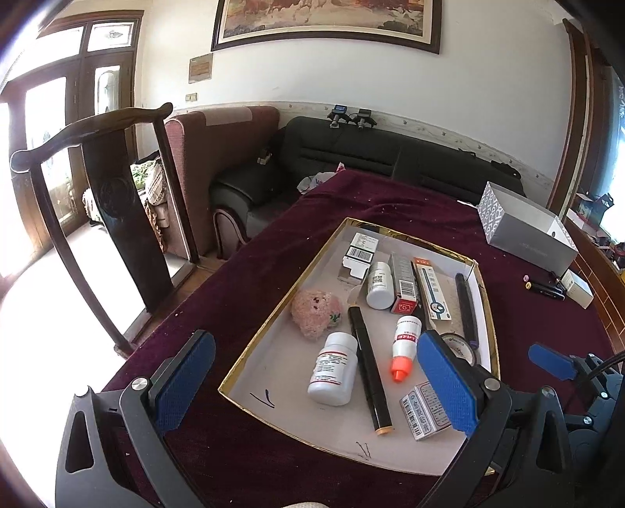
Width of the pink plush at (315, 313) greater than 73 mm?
No.
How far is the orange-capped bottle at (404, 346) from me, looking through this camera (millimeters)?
I'd estimate 203 mm.
